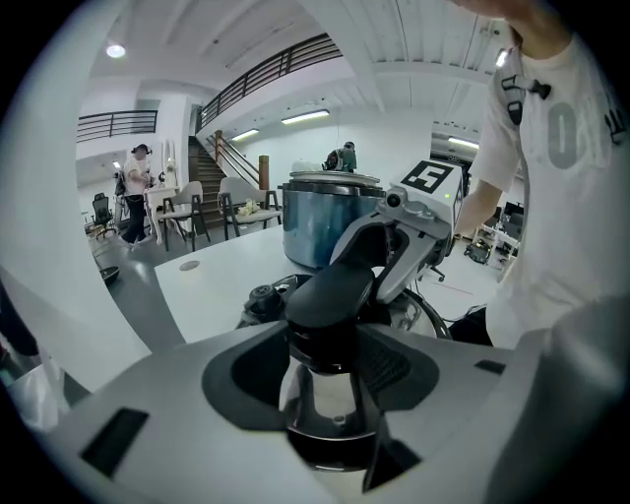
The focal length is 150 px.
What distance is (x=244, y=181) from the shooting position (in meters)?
1.29

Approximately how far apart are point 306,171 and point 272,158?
4405 millimetres

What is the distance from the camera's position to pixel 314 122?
2877 millimetres

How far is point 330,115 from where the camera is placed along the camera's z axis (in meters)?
2.67

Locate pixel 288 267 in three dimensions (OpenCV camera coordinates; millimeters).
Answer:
(-75, 40, 371)

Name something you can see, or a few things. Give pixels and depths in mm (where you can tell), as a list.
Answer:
- knob (262, 294)
- pot (321, 219): 286 mm

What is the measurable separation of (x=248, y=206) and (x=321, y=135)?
118.98 inches

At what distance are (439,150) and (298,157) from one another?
3.90 meters

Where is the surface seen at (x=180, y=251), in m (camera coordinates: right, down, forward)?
(-1.614, 0.000, 1.376)

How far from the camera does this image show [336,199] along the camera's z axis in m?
0.27

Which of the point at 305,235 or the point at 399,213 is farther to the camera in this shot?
the point at 305,235

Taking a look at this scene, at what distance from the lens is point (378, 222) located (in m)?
0.18

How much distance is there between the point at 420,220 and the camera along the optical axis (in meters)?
0.15

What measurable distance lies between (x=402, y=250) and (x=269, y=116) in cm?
449.0

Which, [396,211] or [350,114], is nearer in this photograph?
[396,211]

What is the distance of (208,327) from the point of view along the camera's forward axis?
0.19m

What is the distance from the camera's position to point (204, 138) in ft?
10.73

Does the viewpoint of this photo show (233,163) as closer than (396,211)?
No
